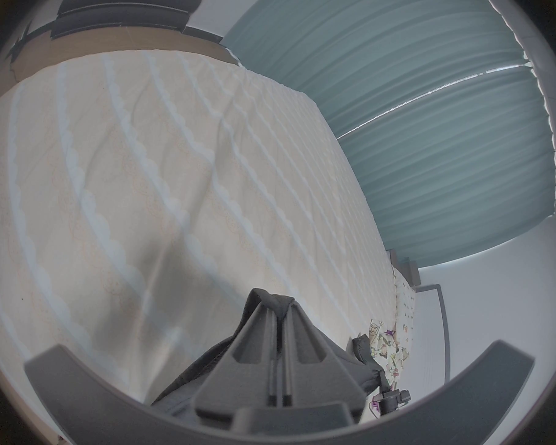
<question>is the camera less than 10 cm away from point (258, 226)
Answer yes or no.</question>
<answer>no</answer>
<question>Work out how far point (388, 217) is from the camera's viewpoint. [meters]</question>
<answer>around 1.403 m</answer>
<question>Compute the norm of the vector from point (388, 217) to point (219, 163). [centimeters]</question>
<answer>around 168.5 cm</answer>
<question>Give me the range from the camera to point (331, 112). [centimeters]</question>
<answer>around 114.9 cm</answer>
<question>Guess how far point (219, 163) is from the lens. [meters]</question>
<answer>around 0.214 m</answer>
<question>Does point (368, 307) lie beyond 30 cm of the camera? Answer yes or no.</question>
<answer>yes</answer>
